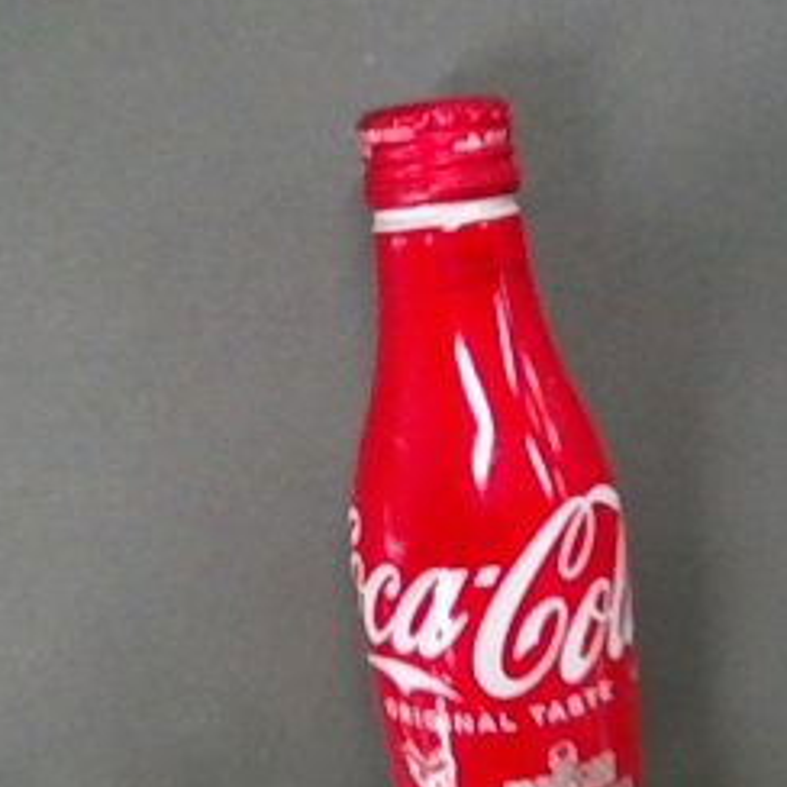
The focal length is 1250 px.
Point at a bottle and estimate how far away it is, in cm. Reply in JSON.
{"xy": [488, 559], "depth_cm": 19.6}
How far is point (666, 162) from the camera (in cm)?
24.9
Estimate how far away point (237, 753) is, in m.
0.276
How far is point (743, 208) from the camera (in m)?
0.251
